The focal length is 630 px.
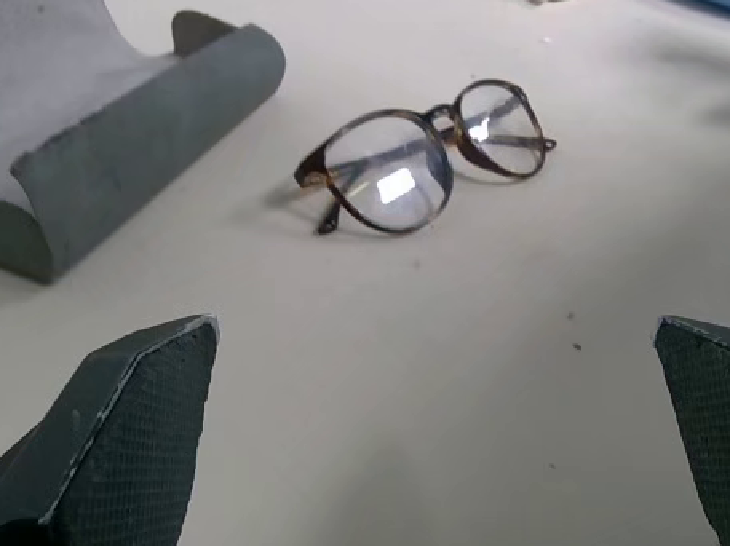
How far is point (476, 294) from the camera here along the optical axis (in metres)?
0.210

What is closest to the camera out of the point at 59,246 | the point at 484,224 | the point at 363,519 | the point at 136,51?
the point at 363,519

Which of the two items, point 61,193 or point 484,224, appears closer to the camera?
point 61,193

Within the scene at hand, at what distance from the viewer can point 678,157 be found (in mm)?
294

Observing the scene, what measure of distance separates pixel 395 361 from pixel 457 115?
133 mm

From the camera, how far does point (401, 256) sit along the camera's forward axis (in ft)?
0.722

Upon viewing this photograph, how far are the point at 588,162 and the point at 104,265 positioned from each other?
205 mm

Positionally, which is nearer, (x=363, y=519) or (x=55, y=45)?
(x=363, y=519)

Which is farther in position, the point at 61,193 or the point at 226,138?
the point at 226,138

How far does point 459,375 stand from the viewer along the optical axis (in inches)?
7.19

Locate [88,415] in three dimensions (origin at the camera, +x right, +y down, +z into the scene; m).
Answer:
(-0.029, 0.015, 0.066)

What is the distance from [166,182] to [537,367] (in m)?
0.143

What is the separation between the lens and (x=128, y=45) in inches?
12.18

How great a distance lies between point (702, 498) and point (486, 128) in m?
0.219

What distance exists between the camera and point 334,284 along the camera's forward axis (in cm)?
20.6

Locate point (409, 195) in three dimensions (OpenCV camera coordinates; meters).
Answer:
(0.017, -0.030, 0.245)

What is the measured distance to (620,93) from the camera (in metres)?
0.338

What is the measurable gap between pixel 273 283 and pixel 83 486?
145mm

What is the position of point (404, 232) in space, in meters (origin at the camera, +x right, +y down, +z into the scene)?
(0.015, -0.015, 0.230)

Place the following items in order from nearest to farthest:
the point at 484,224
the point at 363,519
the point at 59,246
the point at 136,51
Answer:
the point at 363,519
the point at 59,246
the point at 484,224
the point at 136,51

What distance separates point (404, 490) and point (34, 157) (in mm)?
129

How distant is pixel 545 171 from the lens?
27.0cm

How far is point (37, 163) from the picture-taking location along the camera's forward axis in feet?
0.553
